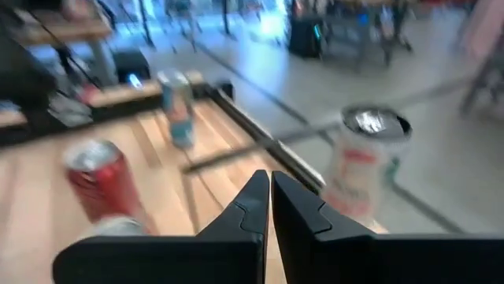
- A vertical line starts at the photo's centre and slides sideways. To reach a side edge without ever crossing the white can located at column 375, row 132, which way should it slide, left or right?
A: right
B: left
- B
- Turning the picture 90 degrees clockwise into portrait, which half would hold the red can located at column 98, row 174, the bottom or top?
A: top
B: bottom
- A
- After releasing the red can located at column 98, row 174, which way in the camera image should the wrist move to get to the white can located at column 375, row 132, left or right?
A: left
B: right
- B
